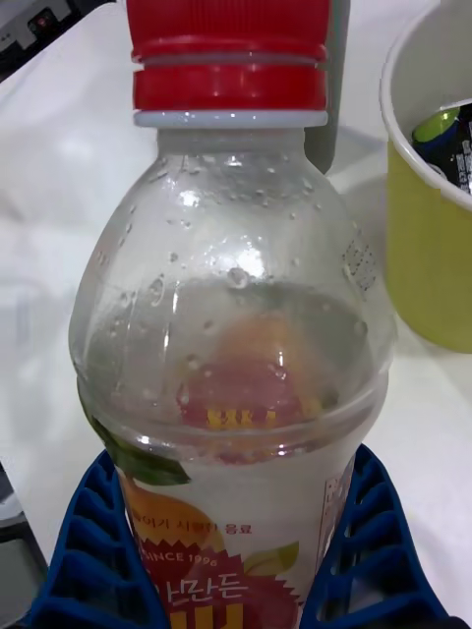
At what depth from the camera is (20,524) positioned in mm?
407

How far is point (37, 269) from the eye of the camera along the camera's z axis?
1.788 ft

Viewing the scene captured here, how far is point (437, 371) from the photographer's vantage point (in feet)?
1.213

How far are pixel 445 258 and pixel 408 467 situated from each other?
0.199 metres

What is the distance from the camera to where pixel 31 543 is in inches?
15.62

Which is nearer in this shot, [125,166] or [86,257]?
[86,257]

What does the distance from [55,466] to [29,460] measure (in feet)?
0.117

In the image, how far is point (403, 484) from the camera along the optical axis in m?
0.337

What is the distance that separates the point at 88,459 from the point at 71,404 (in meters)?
0.070

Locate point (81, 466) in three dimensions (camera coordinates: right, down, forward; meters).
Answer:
(-0.163, 0.161, 0.414)

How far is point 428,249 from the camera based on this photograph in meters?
0.250

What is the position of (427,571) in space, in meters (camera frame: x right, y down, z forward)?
(0.157, 0.204, 0.307)

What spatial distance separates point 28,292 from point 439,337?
1.678 feet

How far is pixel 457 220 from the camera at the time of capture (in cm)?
20.0

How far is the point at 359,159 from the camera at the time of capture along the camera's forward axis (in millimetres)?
486

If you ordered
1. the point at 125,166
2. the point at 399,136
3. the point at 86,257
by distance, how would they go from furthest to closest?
the point at 125,166, the point at 86,257, the point at 399,136

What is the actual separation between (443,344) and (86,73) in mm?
754

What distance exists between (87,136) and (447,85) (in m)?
0.552

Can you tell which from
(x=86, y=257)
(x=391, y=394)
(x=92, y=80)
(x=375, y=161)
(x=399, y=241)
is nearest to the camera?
(x=399, y=241)

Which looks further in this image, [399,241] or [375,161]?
[375,161]

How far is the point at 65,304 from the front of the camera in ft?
1.668

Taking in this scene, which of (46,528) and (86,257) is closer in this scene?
(46,528)

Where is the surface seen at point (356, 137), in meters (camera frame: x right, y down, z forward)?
(0.162, -0.235, 0.500)
